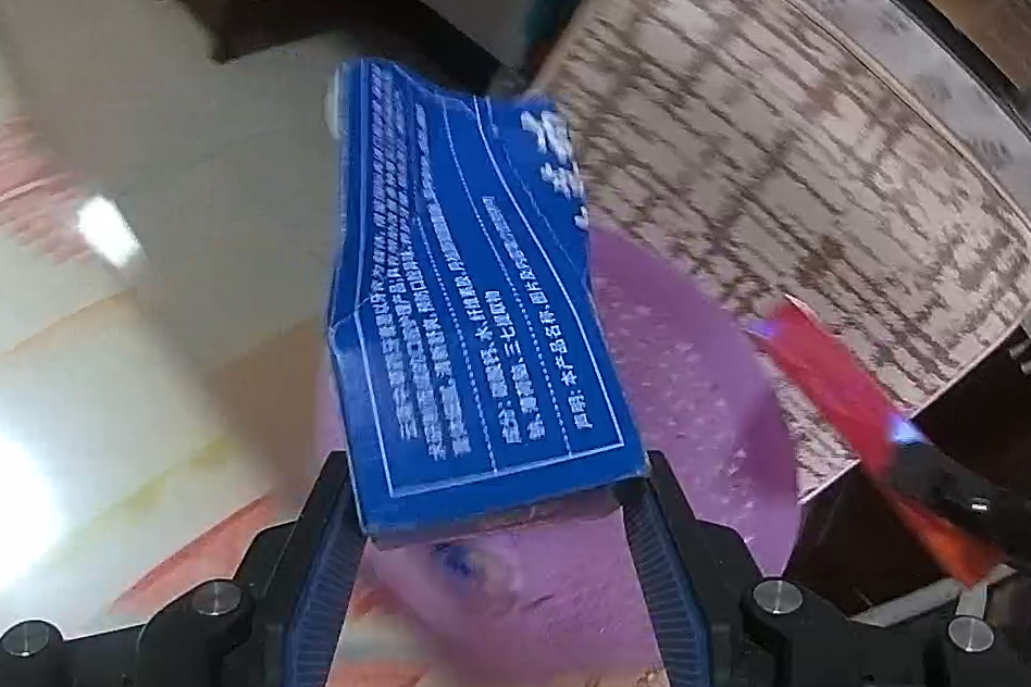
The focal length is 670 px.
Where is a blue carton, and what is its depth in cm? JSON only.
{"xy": [481, 398], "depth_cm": 10.1}
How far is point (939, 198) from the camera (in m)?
0.399
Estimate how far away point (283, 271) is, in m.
1.175
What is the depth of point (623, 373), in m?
0.372
